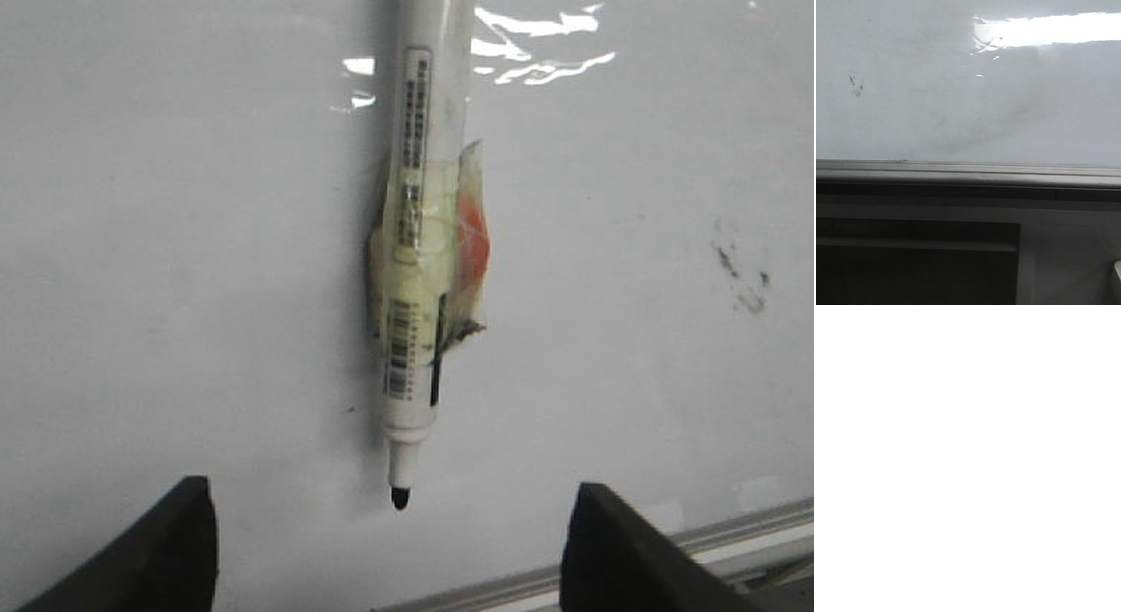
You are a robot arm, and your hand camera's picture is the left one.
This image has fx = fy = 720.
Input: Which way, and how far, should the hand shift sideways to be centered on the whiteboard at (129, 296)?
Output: Left: 61 mm
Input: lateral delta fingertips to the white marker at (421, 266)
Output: Right: 7 mm
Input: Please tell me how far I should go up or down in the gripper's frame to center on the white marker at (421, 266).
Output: Up: 29 mm
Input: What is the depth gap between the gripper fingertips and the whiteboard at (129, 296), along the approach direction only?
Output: About 67 mm
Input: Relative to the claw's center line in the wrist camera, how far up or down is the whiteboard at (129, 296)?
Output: Up: 18 mm
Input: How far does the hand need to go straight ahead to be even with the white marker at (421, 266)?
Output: About 53 mm
